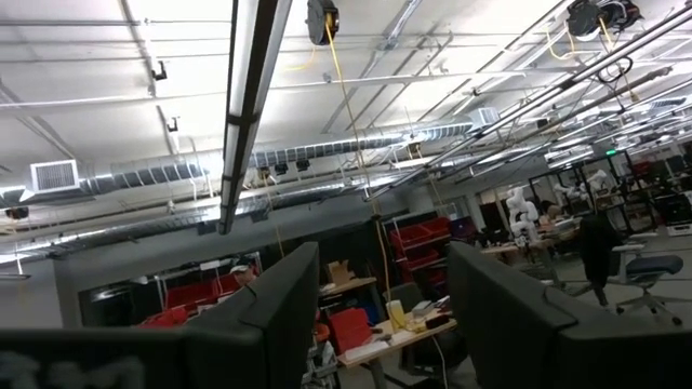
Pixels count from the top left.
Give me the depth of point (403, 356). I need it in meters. 2.898
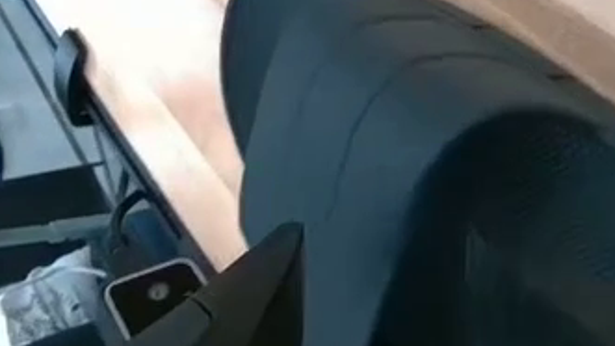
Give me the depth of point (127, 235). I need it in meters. 0.315
